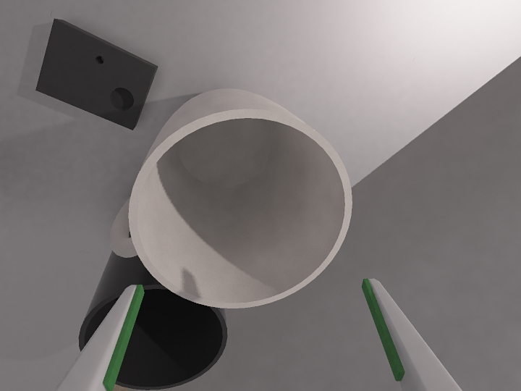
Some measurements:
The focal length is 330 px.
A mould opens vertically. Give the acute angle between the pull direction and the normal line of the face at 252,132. Roughly 0 degrees.
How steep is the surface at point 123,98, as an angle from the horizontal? Roughly 0 degrees.
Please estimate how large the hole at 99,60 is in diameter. Roughly 0.005 meters.
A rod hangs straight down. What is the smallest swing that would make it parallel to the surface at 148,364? Roughly 0 degrees.
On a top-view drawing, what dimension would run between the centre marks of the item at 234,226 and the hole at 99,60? Roughly 0.101 meters.
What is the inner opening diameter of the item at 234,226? Roughly 0.093 meters.
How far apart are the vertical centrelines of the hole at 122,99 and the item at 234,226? Roughly 0.079 meters.
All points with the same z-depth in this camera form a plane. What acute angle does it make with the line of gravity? Roughly 63 degrees.
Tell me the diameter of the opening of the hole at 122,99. Roughly 0.015 meters.
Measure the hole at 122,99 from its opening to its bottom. Roughly 0.008 meters.
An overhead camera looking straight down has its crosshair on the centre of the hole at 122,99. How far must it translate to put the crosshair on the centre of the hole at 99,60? Roughly 0.026 meters.
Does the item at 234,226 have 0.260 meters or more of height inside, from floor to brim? No.
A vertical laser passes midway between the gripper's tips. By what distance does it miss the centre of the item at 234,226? Roughly 0.010 meters.
